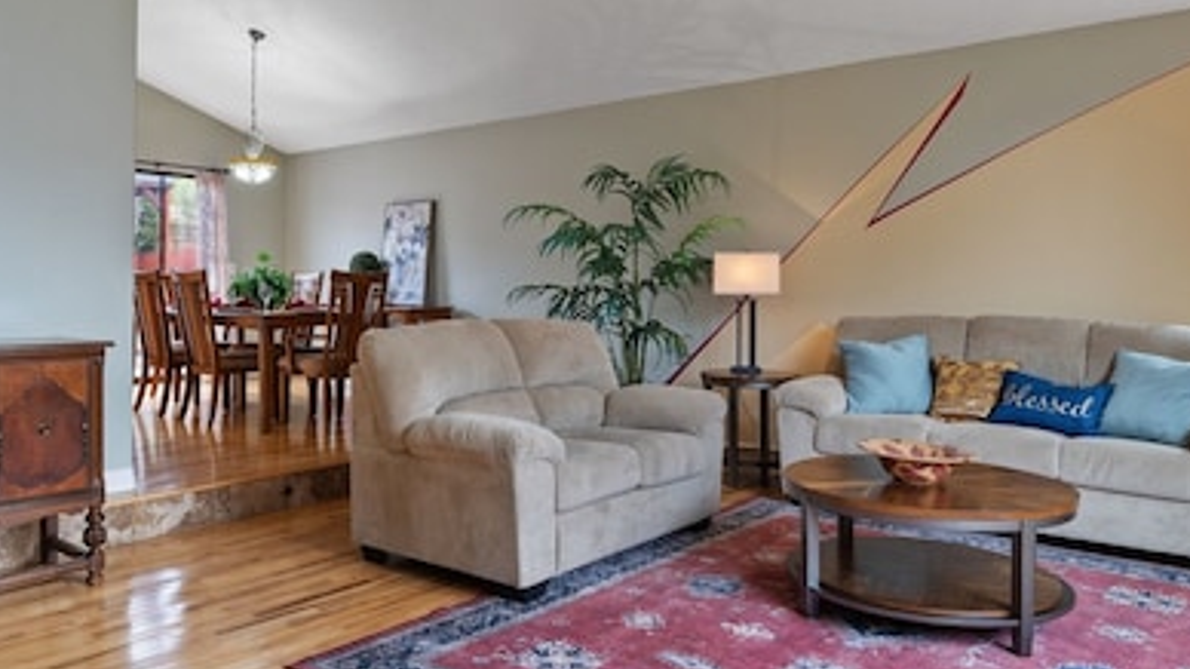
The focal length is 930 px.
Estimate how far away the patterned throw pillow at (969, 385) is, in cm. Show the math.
Edge pixels: (933, 367), (1019, 367)
Physical size ≈ 40.8 cm
Size in the image = 1019 - 933 = 86 px
Depth = focal length · physical size / size in the image = 930 · 40.8 / 86 = 441.2 cm
